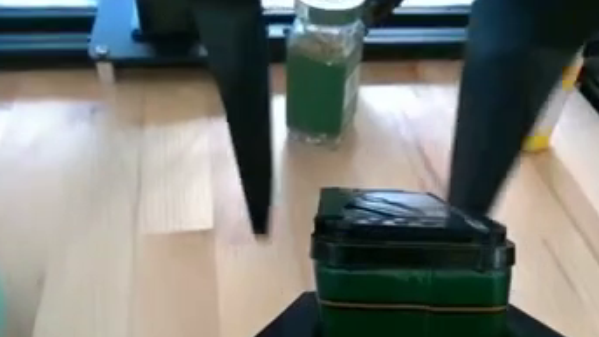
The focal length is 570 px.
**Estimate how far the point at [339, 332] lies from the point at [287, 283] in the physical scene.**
0.240 m

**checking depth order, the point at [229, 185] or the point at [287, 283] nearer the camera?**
the point at [287, 283]

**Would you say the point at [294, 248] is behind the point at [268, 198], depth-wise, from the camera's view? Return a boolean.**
true

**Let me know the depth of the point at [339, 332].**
0.083 m

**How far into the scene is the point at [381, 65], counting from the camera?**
0.508 m

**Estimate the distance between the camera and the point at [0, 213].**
0.354 m

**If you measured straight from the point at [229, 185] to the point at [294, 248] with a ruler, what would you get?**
0.070 m

